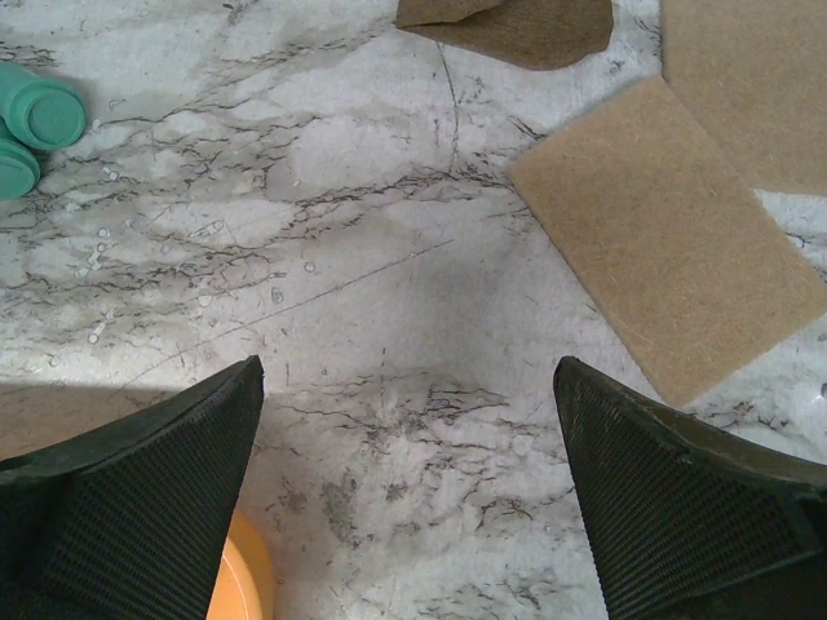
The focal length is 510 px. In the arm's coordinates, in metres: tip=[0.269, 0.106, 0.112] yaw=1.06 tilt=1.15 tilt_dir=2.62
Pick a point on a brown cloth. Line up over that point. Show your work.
Brown cloth: at (695, 278)
Spot straight below the gripper: (402, 405)
Offset right in the picture ≈ 0.147 m
Offset up in the picture ≈ 0.062 m
Picture right, in the arm's axes = (cos(yaw), sin(yaw)) = (cos(1.06), sin(1.06)) = (0.489, 0.872)
Picture up, in the arm's axes = (-sin(yaw), cos(yaw)) = (-0.872, 0.489)
Move = offset right × picture right + offset up × picture up = 0.147 × (0.489, 0.872) + 0.062 × (-0.872, 0.489) = (0.018, 0.159) m
New position = tip + move = (0.269, 0.106) + (0.018, 0.159) = (0.287, 0.265) m
Length of the move = √(0.018² + 0.159²) = 0.160 m
Lined up to begin with (within 0.02 m)? 0.160 ≥ 0.02, so no
